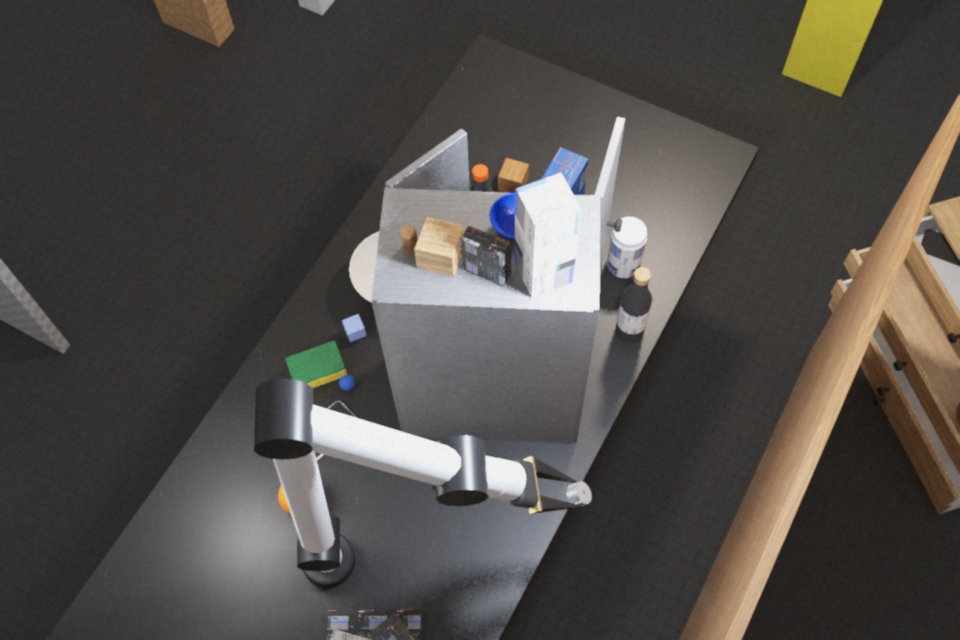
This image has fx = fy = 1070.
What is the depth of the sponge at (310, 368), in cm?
214.0
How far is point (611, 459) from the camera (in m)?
2.911
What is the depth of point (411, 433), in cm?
212.0
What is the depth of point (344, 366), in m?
2.169
